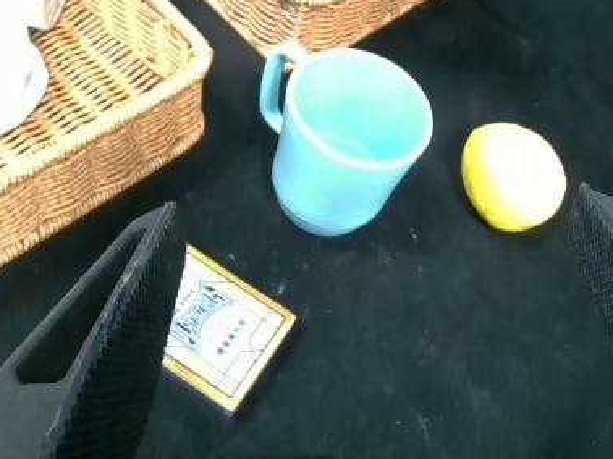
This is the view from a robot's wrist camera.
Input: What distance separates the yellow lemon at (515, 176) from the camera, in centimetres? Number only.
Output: 33.8
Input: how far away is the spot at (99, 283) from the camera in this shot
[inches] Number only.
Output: 3.7
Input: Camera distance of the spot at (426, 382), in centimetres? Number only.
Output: 30.5
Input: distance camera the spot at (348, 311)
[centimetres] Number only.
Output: 31.9
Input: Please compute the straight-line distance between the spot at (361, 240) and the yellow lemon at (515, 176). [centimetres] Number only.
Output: 11.0
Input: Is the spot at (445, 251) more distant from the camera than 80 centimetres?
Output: No.
